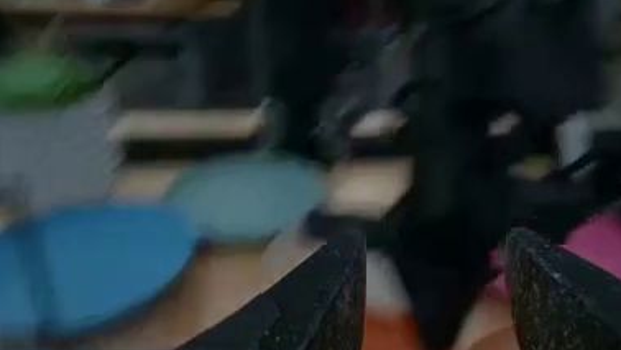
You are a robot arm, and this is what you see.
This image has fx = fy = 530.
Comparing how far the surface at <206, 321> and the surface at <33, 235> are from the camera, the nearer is the surface at <206, 321>.
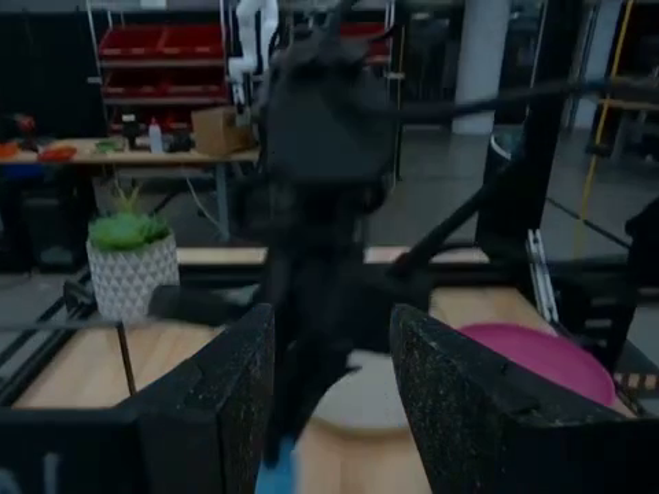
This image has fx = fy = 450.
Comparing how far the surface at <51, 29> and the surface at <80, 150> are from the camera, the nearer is the surface at <80, 150>.
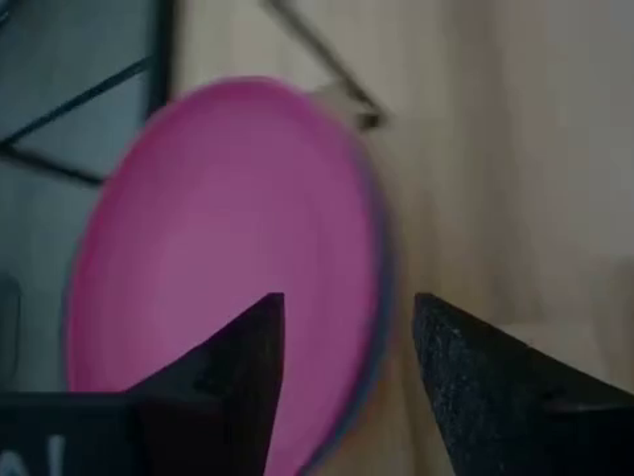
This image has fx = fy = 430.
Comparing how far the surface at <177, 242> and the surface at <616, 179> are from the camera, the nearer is the surface at <616, 179>.
